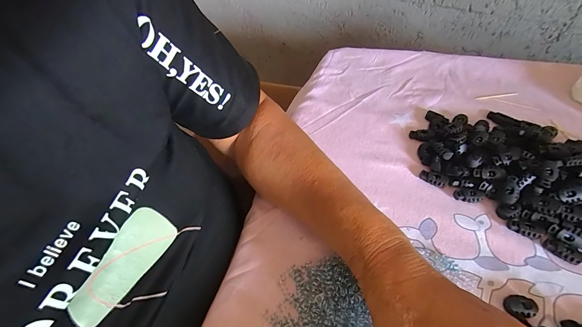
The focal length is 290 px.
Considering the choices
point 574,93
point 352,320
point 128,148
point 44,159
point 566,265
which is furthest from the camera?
point 574,93

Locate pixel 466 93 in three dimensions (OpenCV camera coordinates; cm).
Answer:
(24.9, -10.0, 40.7)

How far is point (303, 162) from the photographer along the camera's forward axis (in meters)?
0.264

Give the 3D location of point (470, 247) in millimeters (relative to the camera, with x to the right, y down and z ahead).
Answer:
(174, 81, 277)

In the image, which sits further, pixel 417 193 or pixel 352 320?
pixel 417 193

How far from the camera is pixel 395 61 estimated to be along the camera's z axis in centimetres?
46.1

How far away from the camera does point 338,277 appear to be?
25.6 centimetres

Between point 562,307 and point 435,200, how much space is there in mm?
128

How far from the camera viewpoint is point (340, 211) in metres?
0.224

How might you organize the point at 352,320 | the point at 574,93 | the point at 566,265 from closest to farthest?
the point at 352,320, the point at 566,265, the point at 574,93

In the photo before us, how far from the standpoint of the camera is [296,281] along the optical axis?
26.2 cm

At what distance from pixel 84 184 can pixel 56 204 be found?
0.056ft

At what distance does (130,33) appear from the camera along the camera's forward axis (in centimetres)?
18.5

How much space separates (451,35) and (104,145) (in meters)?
0.793

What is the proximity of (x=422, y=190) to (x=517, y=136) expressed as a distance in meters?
0.135

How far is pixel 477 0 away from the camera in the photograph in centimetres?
62.8

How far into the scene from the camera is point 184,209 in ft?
0.786

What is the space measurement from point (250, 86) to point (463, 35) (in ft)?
2.127

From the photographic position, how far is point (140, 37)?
193 millimetres

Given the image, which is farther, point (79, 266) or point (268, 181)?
point (268, 181)

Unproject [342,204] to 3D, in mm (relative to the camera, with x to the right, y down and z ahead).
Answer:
(41, 32, 227)

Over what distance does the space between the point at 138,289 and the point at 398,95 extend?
1.270 feet

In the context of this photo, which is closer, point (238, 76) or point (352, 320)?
point (352, 320)
